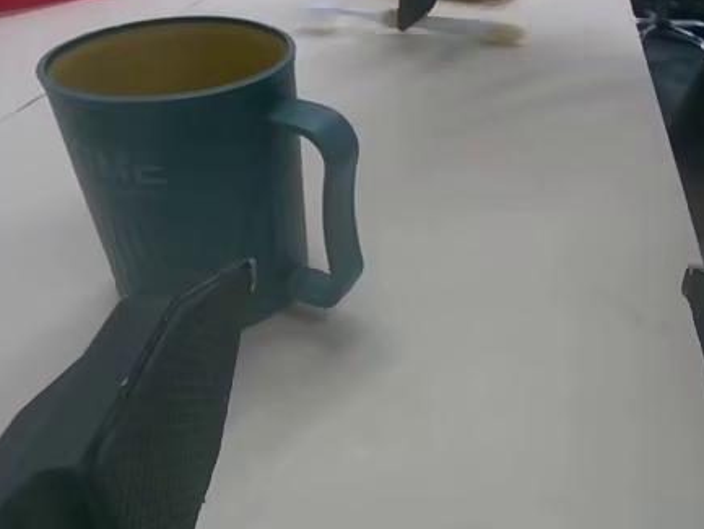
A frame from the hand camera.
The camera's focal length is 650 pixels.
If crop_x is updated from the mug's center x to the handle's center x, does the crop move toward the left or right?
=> right
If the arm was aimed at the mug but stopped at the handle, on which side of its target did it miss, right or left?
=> right
